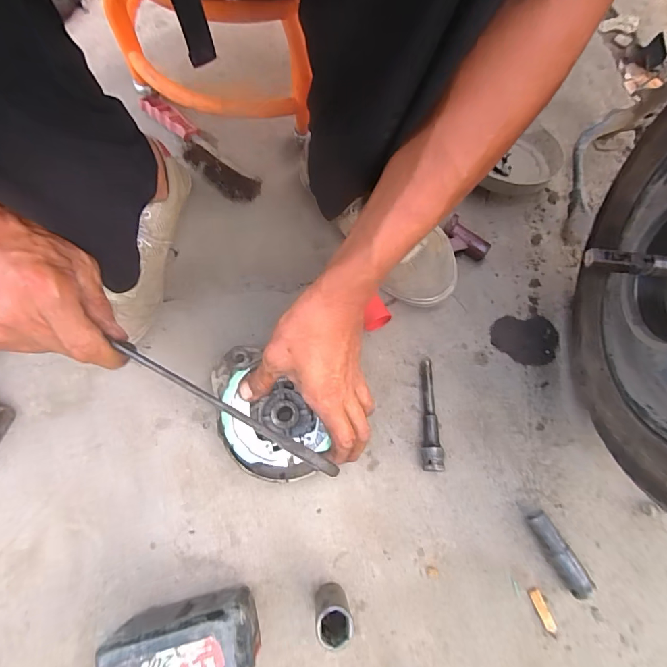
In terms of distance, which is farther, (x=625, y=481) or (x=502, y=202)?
(x=502, y=202)

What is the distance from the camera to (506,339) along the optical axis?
47.8cm

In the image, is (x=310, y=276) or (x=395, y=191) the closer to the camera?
(x=395, y=191)

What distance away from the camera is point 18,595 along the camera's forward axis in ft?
1.185

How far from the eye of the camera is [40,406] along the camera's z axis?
42.4cm

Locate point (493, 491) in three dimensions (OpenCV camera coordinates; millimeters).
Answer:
(170, 167, 412)

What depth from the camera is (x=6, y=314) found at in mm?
247

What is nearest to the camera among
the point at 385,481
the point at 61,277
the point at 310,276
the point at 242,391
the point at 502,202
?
the point at 61,277

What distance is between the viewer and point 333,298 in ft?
1.005

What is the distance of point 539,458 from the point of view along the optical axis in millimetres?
426

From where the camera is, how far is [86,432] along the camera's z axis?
415mm

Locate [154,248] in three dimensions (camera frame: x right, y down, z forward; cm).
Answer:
(-20.8, -9.8, 45.1)

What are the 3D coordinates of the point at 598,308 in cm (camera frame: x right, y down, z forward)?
(29.1, -2.8, 42.7)

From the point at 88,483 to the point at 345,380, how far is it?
0.290 m

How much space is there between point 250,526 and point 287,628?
0.095m

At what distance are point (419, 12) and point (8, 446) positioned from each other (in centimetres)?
52.1

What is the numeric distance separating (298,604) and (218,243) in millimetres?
425

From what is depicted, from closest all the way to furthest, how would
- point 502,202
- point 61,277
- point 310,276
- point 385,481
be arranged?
point 61,277 → point 385,481 → point 310,276 → point 502,202

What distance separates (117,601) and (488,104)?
0.508 meters

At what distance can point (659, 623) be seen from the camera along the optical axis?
1.238 ft

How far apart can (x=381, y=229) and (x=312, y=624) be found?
1.179 feet

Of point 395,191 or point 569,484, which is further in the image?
point 569,484

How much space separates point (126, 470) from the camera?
1.321ft
